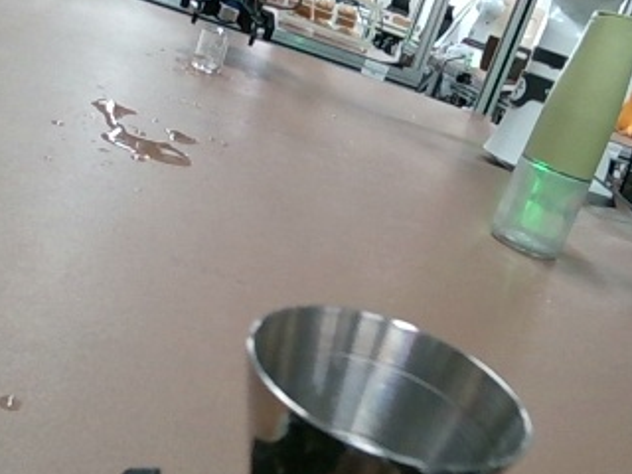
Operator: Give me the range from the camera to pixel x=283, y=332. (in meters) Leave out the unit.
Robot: 0.134
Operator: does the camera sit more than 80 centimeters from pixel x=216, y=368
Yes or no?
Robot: no
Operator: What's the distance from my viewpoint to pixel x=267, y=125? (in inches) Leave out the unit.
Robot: 35.1
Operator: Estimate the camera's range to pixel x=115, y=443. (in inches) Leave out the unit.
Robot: 10.7
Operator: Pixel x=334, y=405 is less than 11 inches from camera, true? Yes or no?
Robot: yes
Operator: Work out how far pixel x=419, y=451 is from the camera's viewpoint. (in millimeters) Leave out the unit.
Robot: 131
